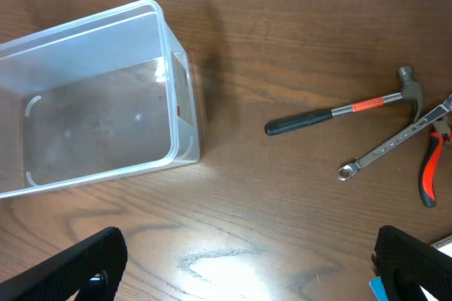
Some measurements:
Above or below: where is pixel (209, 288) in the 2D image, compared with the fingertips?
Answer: below
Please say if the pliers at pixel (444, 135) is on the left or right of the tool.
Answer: right
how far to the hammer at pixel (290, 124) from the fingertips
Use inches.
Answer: 10.0 inches
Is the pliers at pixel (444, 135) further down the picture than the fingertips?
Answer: no
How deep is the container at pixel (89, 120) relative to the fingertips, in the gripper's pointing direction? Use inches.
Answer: 12.2 inches
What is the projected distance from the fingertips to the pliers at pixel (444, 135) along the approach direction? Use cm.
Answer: 20.5 centimeters
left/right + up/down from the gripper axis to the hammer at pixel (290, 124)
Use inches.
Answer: right 2.1 inches; down 1.6 inches
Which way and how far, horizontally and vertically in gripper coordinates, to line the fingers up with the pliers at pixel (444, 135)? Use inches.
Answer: right 8.5 inches; down 1.5 inches
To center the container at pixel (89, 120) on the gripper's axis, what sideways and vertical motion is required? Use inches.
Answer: left 9.3 inches; down 2.3 inches
